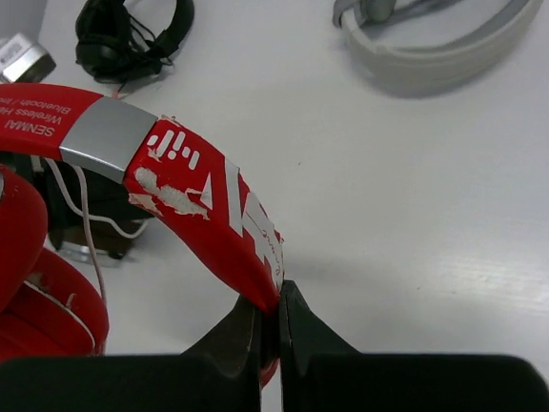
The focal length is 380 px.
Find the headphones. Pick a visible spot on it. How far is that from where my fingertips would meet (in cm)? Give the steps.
Where the fingertips would meet: pixel (271, 286), depth ≈ 14.9 cm
Headphones: pixel (111, 55), depth ≈ 52.8 cm
Forward = object depth − fingertip depth = 52.8 − 14.9 = 37.9 cm
Right of the fingertips ≈ -23.4 cm
Down from the fingertips ≈ -27.1 cm
Straight-line distance = √(forward² + right² + down²) = √(37.9² + (-23.4)² + (-27.1)²) = 52.1 cm
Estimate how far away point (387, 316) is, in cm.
35.8
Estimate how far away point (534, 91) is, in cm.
33.3
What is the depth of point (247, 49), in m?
0.487
